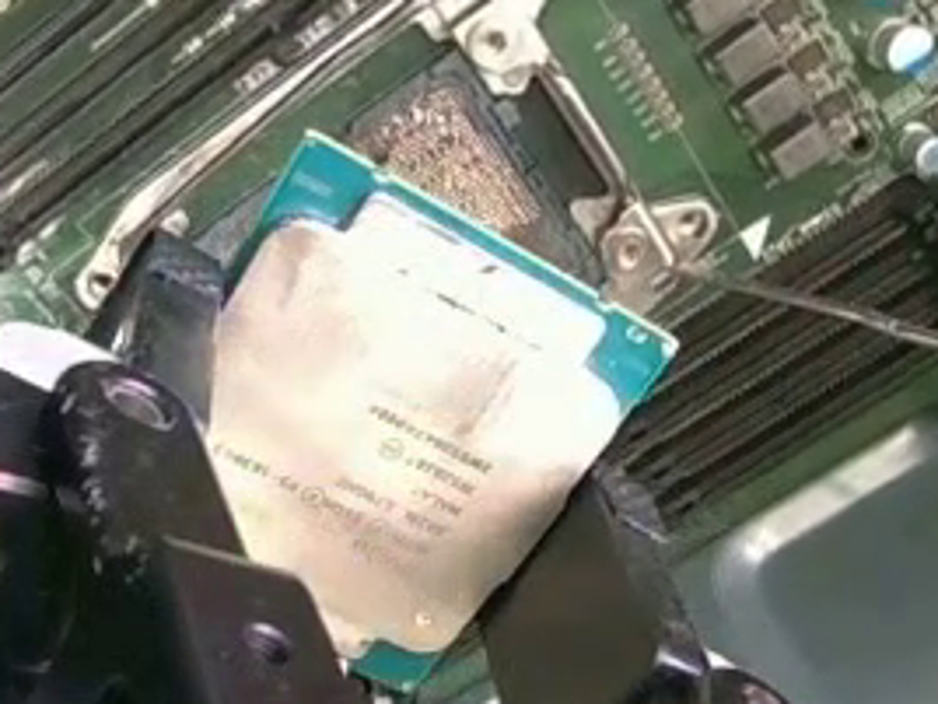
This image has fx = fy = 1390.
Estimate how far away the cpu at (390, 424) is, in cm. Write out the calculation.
Real size ~ 4.3 cm
Endpoints: (219, 321), (551, 522)
Apparent size = sqrt((551 - 219)**2 + (522 - 321)**2) = 388 px
Depth = focal length * real size / apparent size = 1390 * 4.3 / 388 = 15.4 cm
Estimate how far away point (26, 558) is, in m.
0.109
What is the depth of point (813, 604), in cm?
26.6
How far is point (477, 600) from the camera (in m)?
0.158
